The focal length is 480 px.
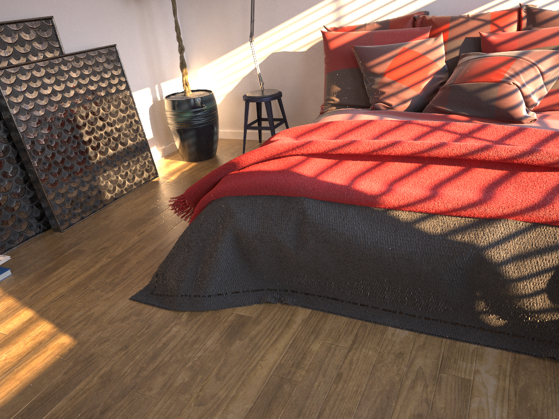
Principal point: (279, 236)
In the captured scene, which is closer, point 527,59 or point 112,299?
point 112,299

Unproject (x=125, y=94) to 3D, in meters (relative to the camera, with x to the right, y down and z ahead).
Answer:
(-1.15, -1.05, 3.60)

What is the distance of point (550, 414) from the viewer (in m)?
1.53

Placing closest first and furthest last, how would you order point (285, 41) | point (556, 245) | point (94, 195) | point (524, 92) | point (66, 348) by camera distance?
point (556, 245), point (66, 348), point (524, 92), point (94, 195), point (285, 41)

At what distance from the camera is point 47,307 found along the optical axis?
2.34 m

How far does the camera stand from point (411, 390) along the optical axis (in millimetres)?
1667

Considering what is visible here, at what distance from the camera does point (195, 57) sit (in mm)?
4498

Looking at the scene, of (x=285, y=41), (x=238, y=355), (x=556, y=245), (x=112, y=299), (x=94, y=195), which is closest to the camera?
(x=556, y=245)

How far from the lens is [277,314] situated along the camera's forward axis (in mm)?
2124

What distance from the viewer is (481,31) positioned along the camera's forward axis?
3146 millimetres

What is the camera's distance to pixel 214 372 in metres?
1.83

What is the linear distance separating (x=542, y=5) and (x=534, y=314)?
2516mm

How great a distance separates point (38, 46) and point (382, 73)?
2167mm

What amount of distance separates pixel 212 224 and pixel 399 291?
2.91 ft

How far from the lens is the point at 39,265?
2.74 m

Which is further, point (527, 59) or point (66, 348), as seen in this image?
point (527, 59)

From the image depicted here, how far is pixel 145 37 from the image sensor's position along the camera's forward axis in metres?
4.02

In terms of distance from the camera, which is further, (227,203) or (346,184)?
(227,203)

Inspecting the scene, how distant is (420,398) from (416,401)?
0.7 inches

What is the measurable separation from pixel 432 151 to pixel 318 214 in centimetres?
53

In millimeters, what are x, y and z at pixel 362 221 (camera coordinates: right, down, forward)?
(337, -60, 1959)

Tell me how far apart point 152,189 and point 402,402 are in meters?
2.63

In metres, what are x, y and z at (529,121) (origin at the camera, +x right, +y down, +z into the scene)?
(1.33, -0.61, 2.56)
